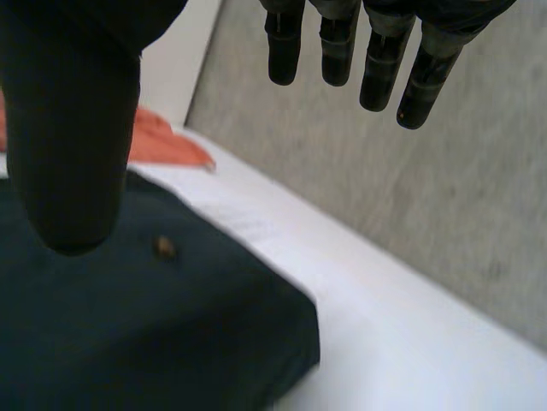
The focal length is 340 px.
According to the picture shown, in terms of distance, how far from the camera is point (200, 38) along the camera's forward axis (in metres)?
0.828

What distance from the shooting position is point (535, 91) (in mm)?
480

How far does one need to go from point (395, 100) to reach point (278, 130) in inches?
10.21

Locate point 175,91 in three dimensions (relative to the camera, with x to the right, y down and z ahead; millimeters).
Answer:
(-240, -282, 849)

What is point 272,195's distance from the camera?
67.0 centimetres

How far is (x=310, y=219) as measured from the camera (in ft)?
2.066

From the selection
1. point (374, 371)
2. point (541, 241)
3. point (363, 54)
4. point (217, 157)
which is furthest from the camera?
point (217, 157)

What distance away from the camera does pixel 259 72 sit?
2.551 feet

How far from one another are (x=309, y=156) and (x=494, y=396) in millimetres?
493

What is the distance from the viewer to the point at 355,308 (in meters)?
0.394

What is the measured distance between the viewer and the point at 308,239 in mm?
533

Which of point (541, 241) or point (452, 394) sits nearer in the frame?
point (452, 394)

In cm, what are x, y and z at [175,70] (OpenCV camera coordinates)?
(-23.3, -32.3, 82.1)

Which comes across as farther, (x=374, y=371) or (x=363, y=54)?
(x=363, y=54)

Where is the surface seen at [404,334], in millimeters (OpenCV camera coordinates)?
(154, 151, 385)

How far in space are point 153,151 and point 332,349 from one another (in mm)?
446

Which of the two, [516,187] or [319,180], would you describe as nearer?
[516,187]

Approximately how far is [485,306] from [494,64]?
37.7 cm

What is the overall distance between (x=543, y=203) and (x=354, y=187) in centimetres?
29.1

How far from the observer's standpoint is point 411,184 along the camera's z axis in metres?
0.591

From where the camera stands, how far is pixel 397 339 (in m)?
0.370

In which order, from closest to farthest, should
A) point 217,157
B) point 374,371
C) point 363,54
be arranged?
point 374,371 → point 363,54 → point 217,157

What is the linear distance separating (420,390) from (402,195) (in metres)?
0.360
